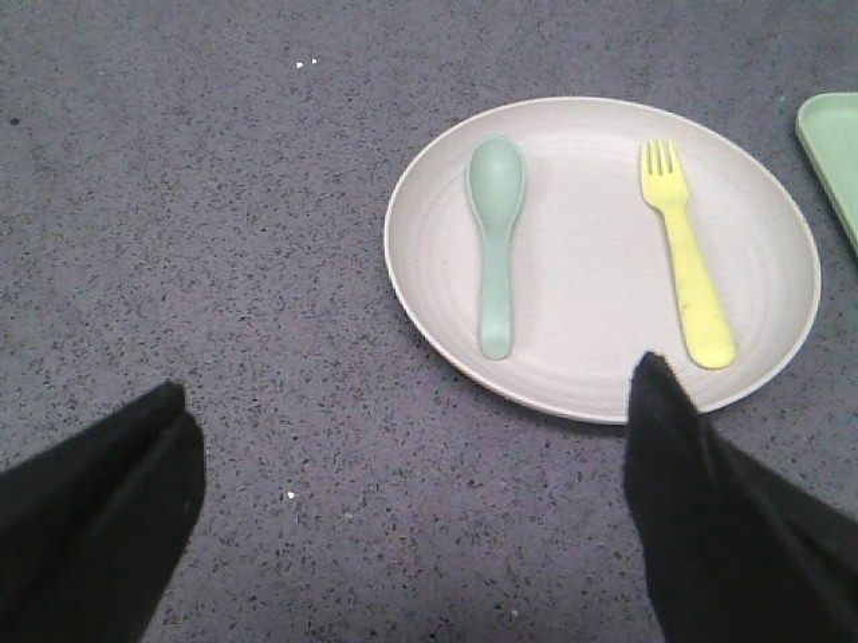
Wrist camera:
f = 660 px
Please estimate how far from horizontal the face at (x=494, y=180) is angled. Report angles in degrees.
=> 18
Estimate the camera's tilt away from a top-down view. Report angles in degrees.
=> 35
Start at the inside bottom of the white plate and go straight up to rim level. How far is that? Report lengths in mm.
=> 28
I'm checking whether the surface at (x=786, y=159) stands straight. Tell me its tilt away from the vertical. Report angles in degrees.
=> 90
